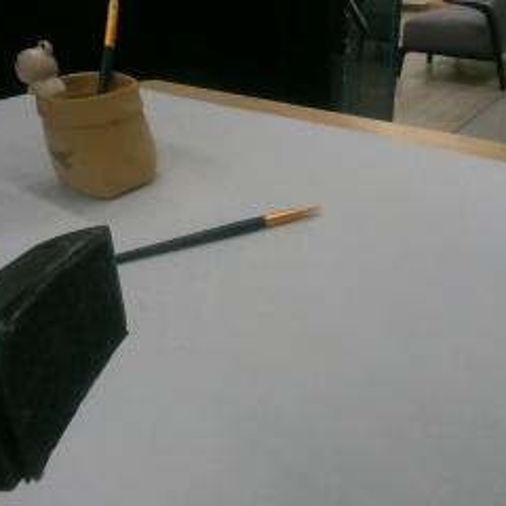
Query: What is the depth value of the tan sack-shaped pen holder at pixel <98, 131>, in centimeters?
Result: ~32 centimeters.
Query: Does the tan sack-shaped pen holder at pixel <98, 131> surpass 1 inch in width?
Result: Yes.
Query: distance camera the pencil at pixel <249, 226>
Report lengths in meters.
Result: ~0.31 meters.
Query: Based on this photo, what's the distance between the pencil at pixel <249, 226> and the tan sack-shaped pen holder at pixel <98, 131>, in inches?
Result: ~5 inches.
